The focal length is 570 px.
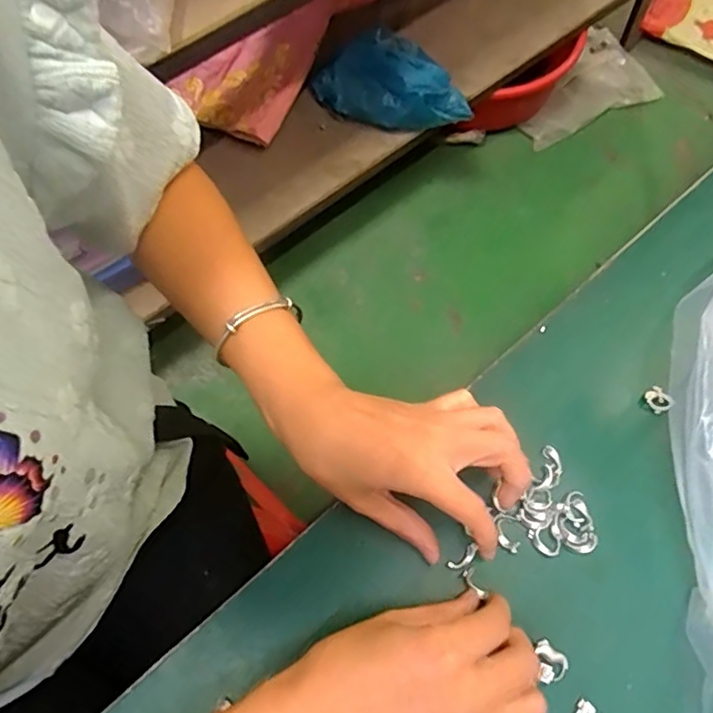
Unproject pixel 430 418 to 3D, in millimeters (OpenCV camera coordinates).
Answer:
(40, 34, 308)

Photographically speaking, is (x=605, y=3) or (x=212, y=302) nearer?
(x=212, y=302)

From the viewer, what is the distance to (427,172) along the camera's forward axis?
4.346 feet

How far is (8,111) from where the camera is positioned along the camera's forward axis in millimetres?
235

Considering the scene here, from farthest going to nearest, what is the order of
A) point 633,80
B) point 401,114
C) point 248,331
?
point 633,80 > point 401,114 > point 248,331

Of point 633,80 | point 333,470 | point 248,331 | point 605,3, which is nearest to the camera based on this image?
point 333,470

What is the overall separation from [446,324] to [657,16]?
0.96 m

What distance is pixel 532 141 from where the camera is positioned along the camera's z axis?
132.7cm

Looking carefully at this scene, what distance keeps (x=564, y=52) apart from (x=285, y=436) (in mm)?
1193

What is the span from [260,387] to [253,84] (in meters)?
0.99

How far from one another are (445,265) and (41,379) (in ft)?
3.65

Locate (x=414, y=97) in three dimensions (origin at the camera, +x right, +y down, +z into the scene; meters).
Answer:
(0.104, -0.456, 1.022)

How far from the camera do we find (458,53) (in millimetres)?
1203

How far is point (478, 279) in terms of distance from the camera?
125.5 cm

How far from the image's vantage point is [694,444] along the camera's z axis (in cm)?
27.5

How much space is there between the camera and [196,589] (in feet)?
1.45

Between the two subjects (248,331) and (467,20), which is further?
(467,20)

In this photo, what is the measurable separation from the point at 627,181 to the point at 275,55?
789mm

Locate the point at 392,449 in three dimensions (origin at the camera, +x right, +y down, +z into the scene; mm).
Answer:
(19, 48, 292)

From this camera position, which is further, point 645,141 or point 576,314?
point 645,141

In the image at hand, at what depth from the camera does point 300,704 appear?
244mm

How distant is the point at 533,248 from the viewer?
125.5cm

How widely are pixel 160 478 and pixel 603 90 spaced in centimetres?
139.9
